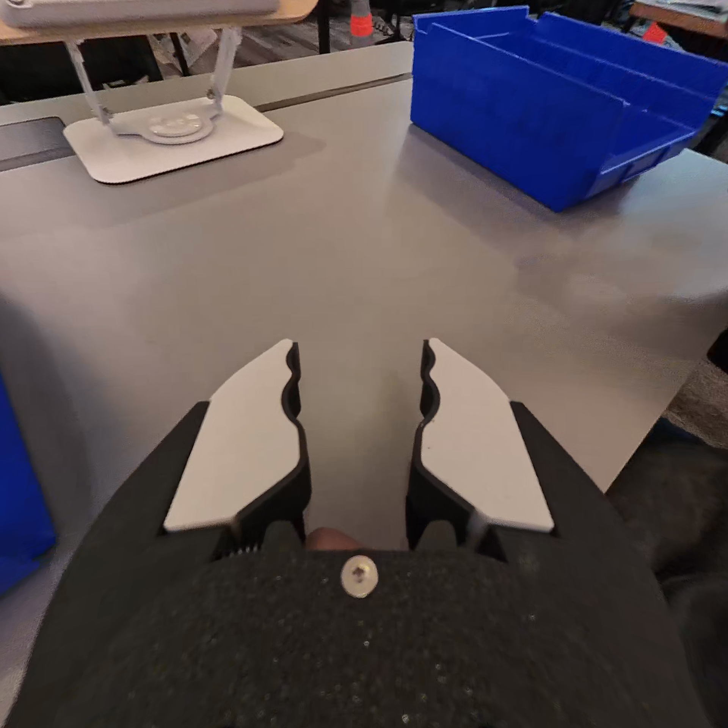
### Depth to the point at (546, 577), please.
52 millimetres

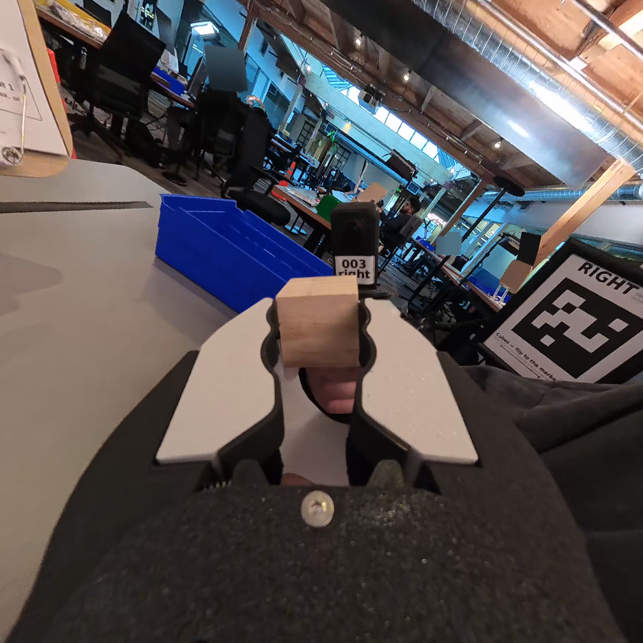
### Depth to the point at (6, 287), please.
276 millimetres

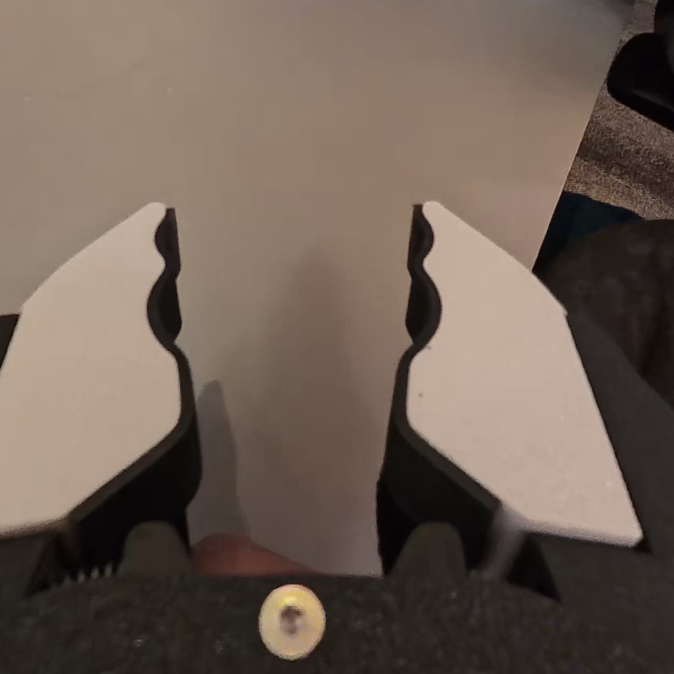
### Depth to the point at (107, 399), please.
76 millimetres

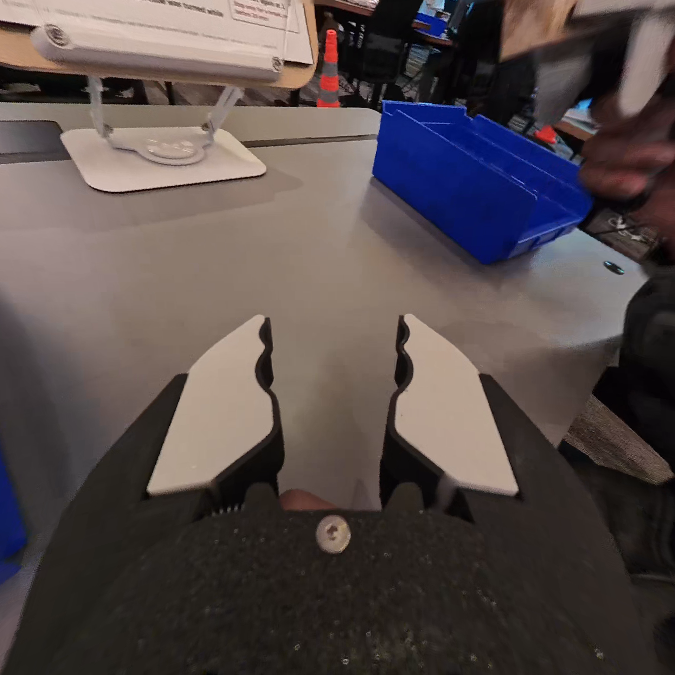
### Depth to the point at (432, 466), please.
64 millimetres

